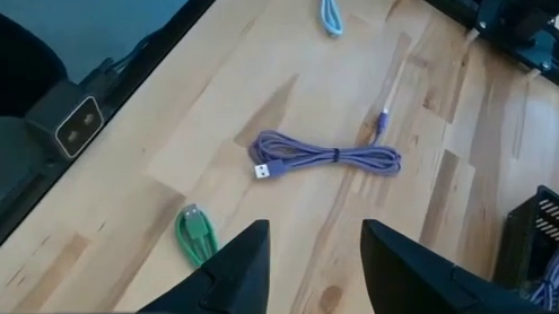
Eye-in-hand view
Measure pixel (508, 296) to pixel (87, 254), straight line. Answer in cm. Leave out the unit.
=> 30.0
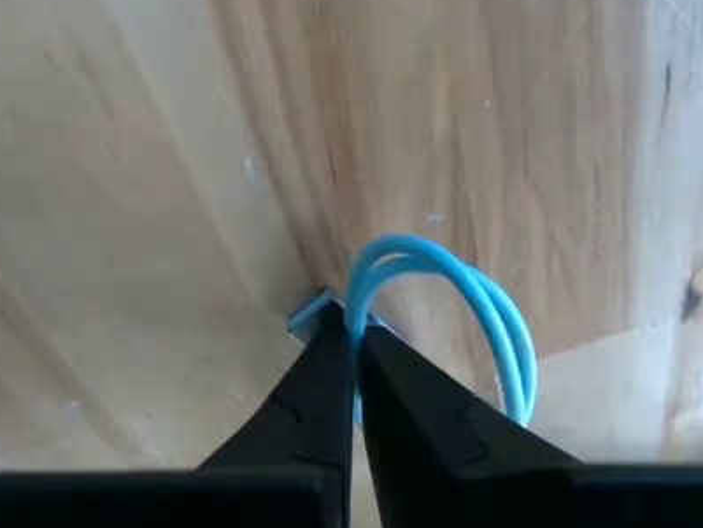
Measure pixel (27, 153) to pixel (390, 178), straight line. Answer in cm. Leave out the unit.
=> 6.0
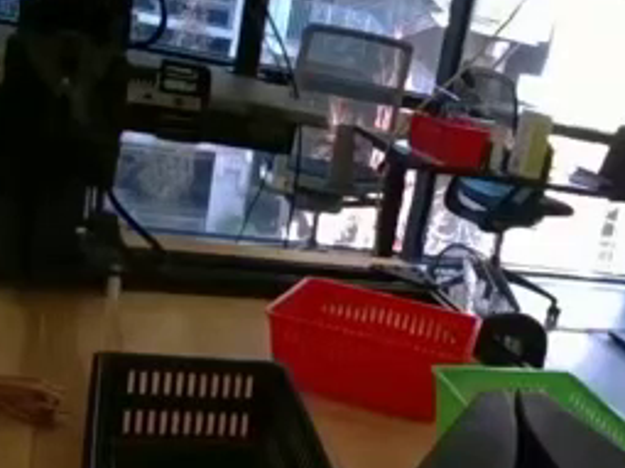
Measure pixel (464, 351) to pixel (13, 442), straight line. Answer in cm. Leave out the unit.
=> 30.7
